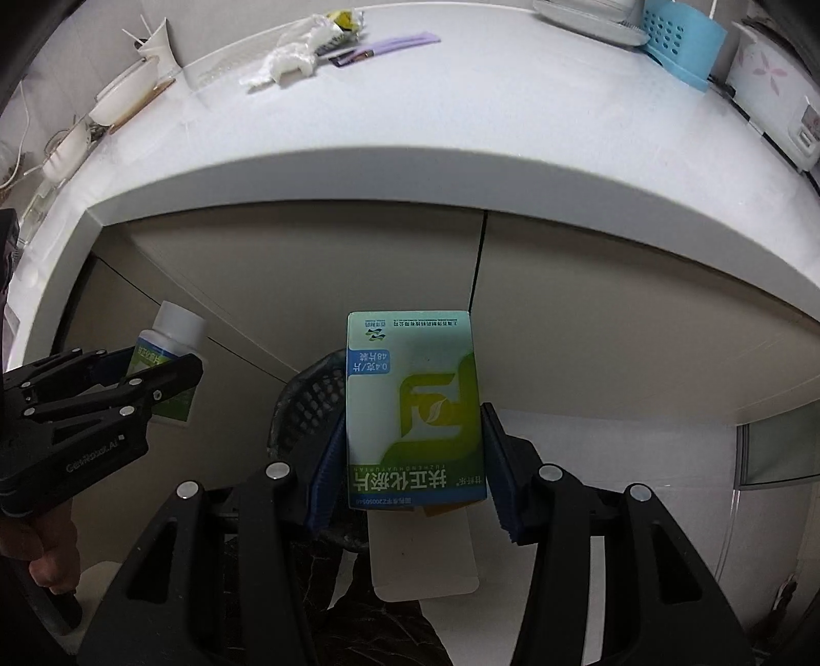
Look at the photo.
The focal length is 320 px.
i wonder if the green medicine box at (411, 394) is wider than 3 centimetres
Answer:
Yes.
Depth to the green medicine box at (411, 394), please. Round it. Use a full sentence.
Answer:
The distance between the lens and the green medicine box at (411, 394) is 0.11 metres.
